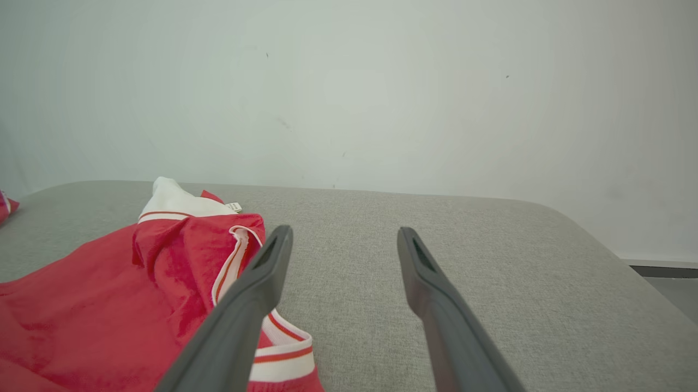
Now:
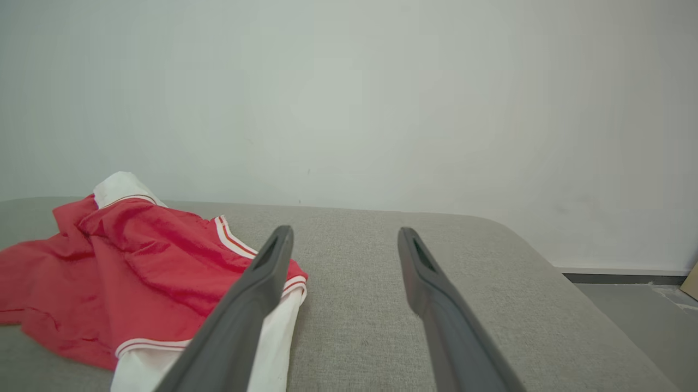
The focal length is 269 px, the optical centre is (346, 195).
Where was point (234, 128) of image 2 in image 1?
[270, 113]
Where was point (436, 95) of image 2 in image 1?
[481, 71]
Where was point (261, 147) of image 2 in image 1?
[297, 131]
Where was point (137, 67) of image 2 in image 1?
[177, 54]
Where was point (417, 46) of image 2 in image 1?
[461, 17]
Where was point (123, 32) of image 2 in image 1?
[163, 20]
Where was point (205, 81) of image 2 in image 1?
[242, 65]
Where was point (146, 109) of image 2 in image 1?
[187, 95]
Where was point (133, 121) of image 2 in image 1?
[175, 108]
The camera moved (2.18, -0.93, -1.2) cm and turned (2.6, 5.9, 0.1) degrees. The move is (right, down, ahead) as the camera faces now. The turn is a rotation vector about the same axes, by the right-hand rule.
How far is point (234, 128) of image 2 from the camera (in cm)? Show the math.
In image 1: (270, 113)
Lens distortion: small
Corrected for the turn = (270, 113) rotated by (-2.6, -5.9, -0.1) degrees = (240, 124)
Parallax in x = 240 - 234 = 6 px, too small to triangulate
Depth by eye: about 70.0 cm
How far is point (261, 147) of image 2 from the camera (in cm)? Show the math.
In image 1: (297, 131)
Lens distortion: small
Corrected for the turn = (297, 131) rotated by (-2.6, -5.9, -0.1) degrees = (268, 142)
Parallax in x = 268 - 261 = 7 px, too small to triangulate
Depth by eye: about 71.8 cm
